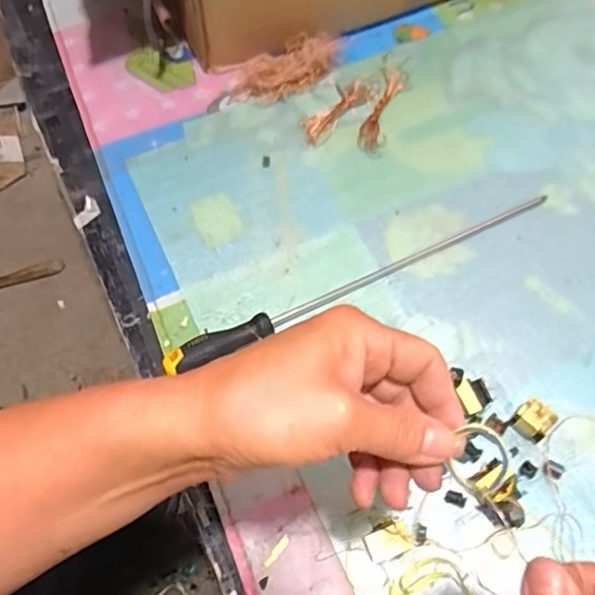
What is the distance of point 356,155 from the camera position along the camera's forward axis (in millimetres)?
598

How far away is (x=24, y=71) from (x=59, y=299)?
1.083 feet

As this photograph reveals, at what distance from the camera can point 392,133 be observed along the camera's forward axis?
60.8 centimetres

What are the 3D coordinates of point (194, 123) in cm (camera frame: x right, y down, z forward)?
(-11.2, -19.0, 62.9)

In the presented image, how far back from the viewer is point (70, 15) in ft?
2.404

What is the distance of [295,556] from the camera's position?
0.418 metres

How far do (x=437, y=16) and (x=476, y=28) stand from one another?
62 mm

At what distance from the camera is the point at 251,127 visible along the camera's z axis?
62.5 cm

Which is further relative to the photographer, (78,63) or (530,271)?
(78,63)

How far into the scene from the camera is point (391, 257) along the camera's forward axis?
1.754 ft

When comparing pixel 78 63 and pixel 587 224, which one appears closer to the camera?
pixel 587 224

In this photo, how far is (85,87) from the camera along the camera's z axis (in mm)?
668

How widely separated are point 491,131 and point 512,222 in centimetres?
12.0

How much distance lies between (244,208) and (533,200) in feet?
0.937

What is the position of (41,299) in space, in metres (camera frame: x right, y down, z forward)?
(-0.387, 0.003, 0.870)

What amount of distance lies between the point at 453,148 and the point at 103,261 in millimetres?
375

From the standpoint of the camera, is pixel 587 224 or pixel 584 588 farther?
pixel 587 224

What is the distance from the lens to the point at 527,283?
1.702 feet

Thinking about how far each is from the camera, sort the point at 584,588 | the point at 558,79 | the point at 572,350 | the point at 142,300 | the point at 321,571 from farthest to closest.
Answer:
the point at 558,79 > the point at 142,300 > the point at 572,350 > the point at 321,571 > the point at 584,588

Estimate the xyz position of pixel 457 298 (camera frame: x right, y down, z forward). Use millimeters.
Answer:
(143, 1, 512)

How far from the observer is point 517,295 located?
1.682 ft

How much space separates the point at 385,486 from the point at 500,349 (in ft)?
0.890

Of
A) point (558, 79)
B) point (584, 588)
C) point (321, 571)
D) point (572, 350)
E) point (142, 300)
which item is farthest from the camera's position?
point (558, 79)
